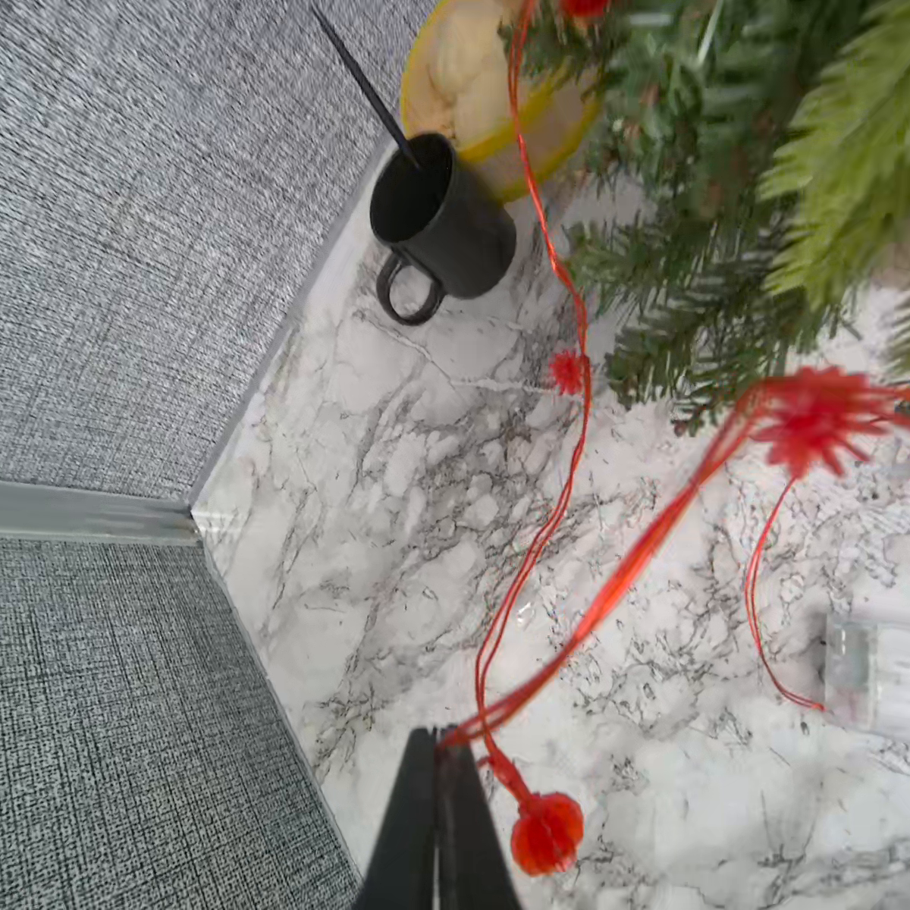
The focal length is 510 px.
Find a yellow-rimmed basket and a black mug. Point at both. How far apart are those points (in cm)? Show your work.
Yellow-rimmed basket: at (497, 159), depth ≈ 39.0 cm
Black mug: at (441, 225), depth ≈ 35.5 cm
Gap across the image ≈ 7.6 cm
Depth gap = 39.0 − 35.5 = 3.5 cm
Total distance = √(gap across the image² + depth gap²) = √(7.6² + 3.5²) = 8.4 cm
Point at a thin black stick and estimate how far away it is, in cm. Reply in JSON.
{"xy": [356, 70], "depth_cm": 34.8}
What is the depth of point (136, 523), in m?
0.646
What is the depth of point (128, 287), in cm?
52.3
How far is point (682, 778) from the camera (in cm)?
30.4
